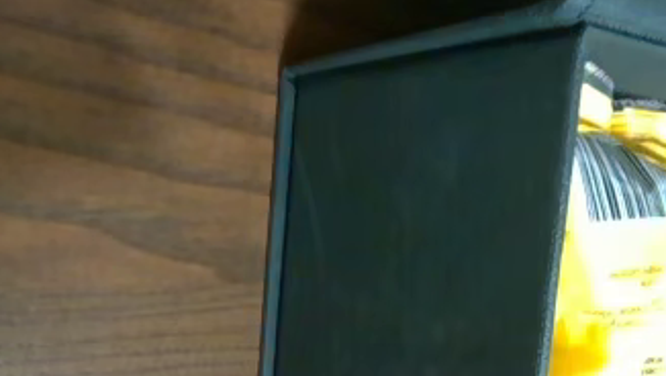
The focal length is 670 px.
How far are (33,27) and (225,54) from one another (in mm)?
44

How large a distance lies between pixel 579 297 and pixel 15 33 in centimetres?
11.8

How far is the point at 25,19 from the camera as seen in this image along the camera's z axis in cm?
13.2

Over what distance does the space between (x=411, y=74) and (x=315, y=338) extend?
2.49 inches

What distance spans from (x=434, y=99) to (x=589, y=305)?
4.6 cm

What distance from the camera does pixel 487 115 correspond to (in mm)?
120

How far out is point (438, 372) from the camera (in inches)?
4.85

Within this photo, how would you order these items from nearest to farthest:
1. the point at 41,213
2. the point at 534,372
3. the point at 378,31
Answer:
the point at 534,372 → the point at 41,213 → the point at 378,31

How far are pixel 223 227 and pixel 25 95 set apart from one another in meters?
0.055

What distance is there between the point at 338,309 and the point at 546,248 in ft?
0.181

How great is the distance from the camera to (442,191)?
127 mm

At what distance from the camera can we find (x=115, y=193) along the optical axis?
0.145m

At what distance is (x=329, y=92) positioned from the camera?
156 mm

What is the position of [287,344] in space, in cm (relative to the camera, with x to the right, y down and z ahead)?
(-1.2, 3.9, 16.4)

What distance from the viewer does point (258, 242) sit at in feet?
0.548

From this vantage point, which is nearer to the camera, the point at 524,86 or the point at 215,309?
the point at 524,86

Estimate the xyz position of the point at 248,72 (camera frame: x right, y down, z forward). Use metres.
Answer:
(-0.021, -0.028, 0.163)

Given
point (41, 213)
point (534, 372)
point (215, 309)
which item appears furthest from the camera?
point (215, 309)

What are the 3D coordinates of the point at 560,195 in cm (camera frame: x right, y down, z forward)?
(3.5, 0.1, 10.8)

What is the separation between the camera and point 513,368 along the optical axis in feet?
0.361

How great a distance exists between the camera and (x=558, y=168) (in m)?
0.109

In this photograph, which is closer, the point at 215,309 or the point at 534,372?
the point at 534,372
